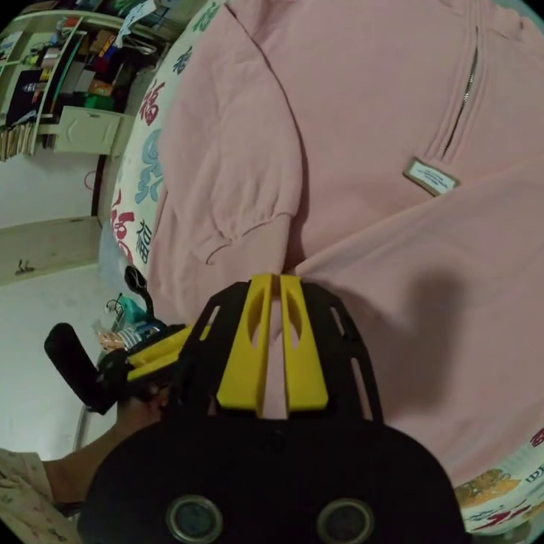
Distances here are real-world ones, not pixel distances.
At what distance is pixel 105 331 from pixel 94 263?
1.168 m

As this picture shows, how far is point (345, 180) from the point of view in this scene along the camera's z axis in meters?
0.142

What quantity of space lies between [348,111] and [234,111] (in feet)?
0.385

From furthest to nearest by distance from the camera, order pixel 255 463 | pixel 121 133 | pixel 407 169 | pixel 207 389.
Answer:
pixel 121 133
pixel 407 169
pixel 207 389
pixel 255 463

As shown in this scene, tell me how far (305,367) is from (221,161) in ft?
0.657

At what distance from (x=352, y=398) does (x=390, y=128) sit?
17.0cm

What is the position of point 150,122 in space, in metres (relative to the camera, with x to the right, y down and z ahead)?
(-0.237, -0.293, 0.306)

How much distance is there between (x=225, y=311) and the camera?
9.2cm

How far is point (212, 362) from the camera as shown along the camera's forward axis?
0.069 meters

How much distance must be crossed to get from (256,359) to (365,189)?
0.134 metres

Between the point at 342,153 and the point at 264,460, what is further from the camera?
the point at 342,153

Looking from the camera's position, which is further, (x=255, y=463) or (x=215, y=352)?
(x=215, y=352)

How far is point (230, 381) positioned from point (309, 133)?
0.179m

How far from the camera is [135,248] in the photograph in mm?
379

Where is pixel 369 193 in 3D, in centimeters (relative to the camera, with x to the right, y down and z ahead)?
(7.0, -5.7, 13.4)

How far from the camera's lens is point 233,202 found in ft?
0.616

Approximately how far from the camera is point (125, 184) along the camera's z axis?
1.244 ft

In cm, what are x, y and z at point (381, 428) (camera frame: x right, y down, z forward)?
(3.1, 4.3, 4.3)

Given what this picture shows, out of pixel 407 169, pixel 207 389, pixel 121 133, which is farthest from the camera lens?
pixel 121 133

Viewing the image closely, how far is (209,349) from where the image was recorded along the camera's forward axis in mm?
74

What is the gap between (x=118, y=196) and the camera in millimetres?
404

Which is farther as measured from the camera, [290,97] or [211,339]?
[290,97]

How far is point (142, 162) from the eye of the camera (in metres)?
0.331
